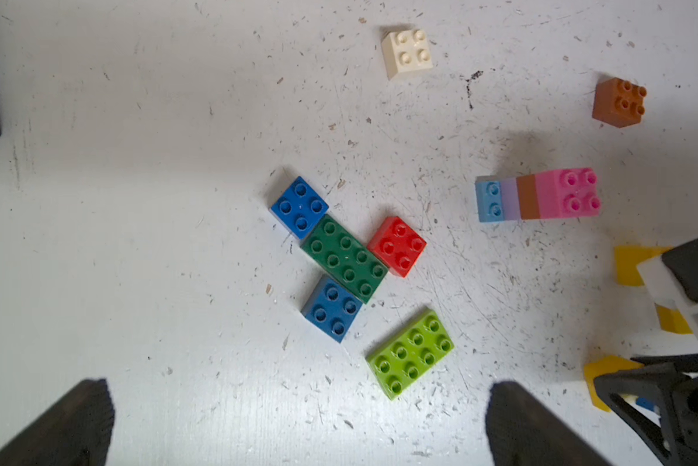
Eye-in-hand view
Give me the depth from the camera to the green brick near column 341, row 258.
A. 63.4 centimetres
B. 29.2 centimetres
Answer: B
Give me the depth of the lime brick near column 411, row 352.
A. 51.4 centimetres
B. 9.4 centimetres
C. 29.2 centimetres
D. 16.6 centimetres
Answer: C
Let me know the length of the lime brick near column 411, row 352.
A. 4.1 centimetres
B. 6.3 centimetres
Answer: B
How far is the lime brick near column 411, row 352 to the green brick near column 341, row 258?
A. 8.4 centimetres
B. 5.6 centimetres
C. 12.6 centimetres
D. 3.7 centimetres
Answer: A
